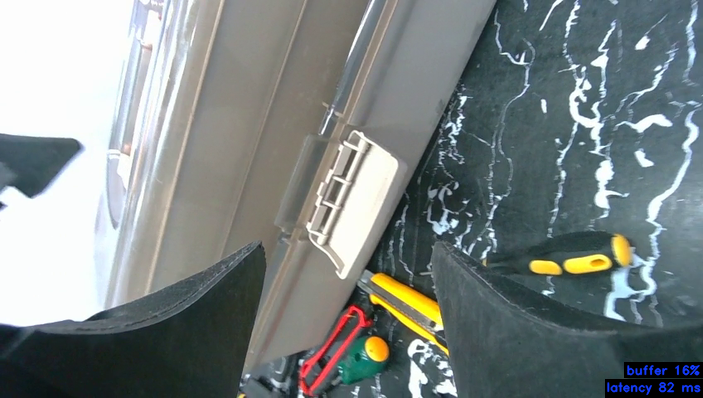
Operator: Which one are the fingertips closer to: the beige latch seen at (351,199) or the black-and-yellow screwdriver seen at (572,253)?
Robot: The beige latch
